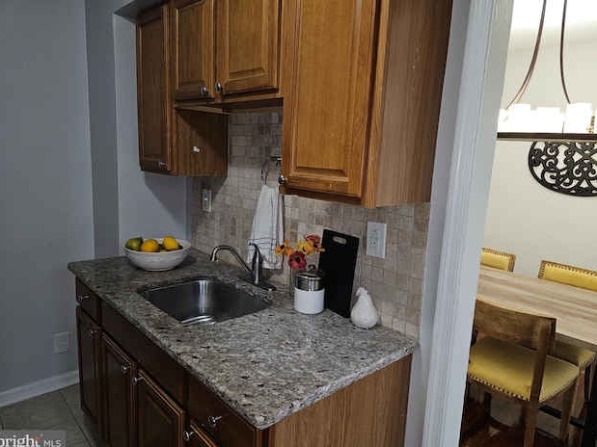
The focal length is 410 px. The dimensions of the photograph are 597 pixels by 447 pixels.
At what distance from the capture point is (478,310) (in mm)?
2112

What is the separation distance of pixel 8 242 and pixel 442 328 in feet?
7.53

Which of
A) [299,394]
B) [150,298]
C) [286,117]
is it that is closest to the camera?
[299,394]

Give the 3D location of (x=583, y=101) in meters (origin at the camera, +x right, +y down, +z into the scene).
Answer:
(2.27, -0.97, 3.30)

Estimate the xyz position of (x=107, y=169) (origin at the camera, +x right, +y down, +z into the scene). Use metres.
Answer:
(-1.07, -0.30, 2.31)

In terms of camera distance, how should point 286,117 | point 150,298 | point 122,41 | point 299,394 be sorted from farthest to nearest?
point 122,41 → point 150,298 → point 286,117 → point 299,394

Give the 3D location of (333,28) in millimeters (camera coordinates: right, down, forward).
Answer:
(94, -531, 1123)

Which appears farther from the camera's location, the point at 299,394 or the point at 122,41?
the point at 122,41

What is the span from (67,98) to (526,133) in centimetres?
260

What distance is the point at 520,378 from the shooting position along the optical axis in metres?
2.11

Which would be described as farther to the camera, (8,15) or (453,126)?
(8,15)

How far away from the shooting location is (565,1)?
2.12 metres

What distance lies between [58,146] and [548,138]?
8.97ft

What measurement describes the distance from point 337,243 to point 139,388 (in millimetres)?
924

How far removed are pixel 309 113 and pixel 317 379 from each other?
0.75m

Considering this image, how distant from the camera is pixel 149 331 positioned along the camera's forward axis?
1374 millimetres

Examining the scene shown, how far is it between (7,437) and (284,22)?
2416 mm

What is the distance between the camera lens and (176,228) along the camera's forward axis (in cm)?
251

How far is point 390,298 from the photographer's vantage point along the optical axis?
55.7 inches

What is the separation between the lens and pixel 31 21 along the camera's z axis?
7.21 feet

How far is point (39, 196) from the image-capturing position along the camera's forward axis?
234 cm

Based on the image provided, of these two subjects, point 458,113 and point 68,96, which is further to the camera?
point 68,96

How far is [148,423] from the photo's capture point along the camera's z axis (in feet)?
4.99
